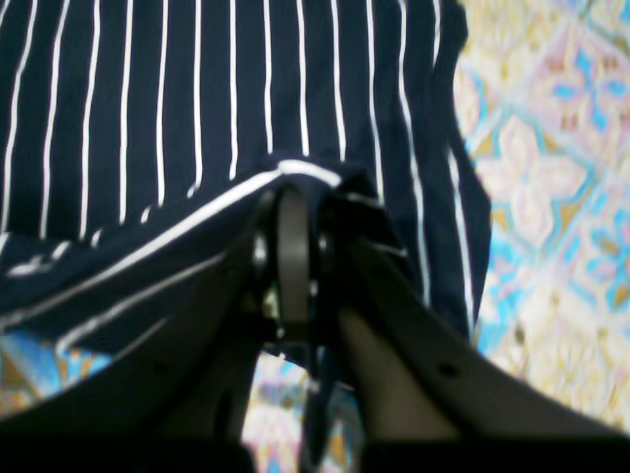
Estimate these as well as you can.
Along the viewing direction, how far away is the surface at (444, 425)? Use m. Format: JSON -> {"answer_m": 0.052}
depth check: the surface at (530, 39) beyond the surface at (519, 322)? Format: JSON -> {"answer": true}
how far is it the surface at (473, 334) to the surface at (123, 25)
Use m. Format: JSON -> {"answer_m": 0.340}
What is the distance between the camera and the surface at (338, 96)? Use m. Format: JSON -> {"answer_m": 0.269}
